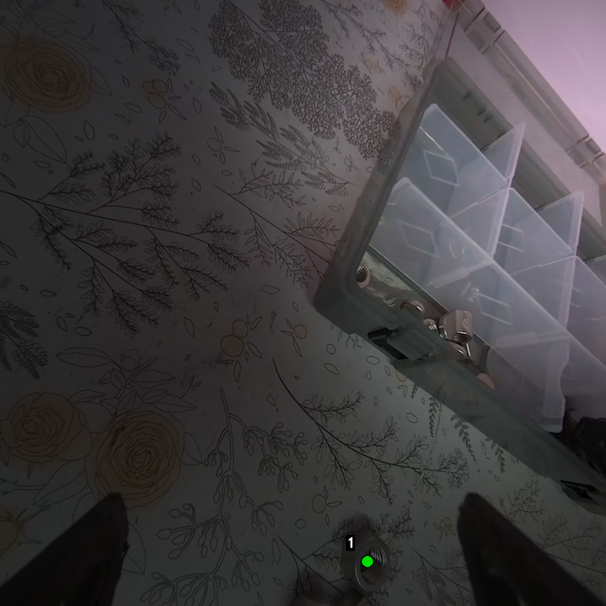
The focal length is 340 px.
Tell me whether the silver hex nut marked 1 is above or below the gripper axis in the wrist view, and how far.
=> down: 105 mm
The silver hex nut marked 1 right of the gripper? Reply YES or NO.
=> YES
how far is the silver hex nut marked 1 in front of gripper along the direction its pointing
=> 48 mm
